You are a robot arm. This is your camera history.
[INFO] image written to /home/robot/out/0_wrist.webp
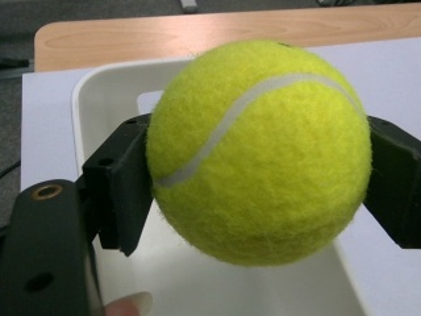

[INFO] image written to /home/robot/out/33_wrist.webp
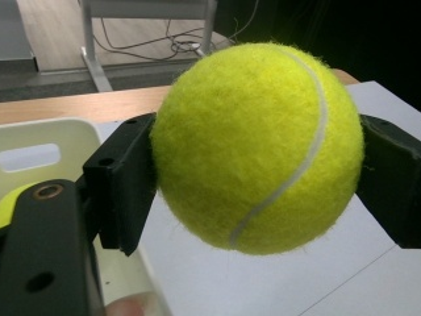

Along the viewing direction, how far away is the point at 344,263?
0.280 m

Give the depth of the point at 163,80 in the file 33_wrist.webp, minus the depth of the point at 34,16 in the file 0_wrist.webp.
0.554 m

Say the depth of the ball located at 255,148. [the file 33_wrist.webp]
0.075 m

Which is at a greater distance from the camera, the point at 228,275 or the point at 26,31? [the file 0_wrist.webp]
The point at 26,31

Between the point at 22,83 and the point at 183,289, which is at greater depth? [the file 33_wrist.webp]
The point at 22,83

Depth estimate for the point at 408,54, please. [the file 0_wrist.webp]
0.334 m

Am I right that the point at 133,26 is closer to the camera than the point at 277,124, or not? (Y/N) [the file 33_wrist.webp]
N

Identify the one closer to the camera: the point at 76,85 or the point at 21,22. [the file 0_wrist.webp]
The point at 76,85

